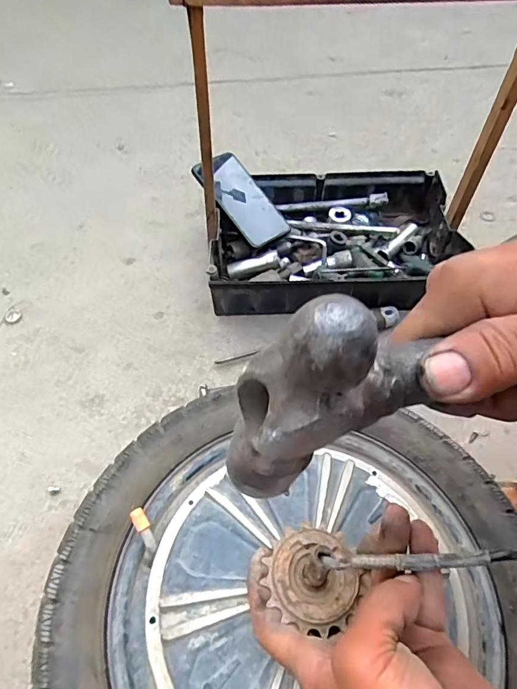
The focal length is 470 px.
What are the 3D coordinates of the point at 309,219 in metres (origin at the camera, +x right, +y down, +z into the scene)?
(0.080, -0.198, 0.736)

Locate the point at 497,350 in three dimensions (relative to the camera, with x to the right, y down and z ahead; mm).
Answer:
(89, 2, 174)

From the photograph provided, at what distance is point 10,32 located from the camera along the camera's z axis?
113.5 cm

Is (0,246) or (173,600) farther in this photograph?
(0,246)

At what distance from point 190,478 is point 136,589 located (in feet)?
0.288

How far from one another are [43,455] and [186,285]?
300 mm

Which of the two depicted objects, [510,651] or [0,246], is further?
[0,246]

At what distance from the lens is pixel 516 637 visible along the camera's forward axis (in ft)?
1.039

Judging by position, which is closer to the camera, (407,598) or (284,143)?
(407,598)

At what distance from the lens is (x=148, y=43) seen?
1.209 m

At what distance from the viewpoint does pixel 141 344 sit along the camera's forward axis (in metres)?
0.646

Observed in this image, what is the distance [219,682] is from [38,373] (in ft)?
1.499

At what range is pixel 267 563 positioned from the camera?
0.988 feet

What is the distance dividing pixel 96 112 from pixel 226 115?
250 millimetres

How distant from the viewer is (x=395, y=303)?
0.655m

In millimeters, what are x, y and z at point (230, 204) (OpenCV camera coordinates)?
(-39, -198, 661)

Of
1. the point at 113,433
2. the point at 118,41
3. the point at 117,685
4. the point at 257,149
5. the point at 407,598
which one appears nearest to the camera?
the point at 407,598

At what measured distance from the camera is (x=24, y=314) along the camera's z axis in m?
0.667

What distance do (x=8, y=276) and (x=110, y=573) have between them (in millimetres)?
525

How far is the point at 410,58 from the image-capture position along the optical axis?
93.7 cm

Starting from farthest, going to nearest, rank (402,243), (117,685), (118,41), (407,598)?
(118,41) → (402,243) → (117,685) → (407,598)

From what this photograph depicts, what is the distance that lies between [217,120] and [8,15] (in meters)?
0.700

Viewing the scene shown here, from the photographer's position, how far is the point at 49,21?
3.752 ft
